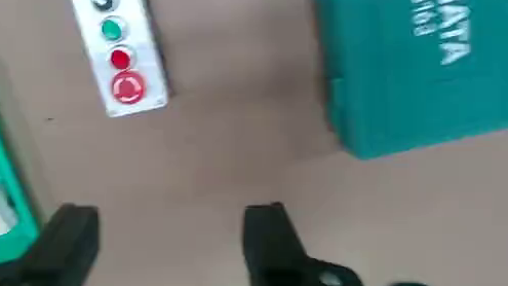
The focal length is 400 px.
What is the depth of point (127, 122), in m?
0.543
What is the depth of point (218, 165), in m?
0.564
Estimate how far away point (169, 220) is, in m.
0.593
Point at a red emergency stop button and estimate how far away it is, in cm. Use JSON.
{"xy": [128, 84], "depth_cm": 44.2}
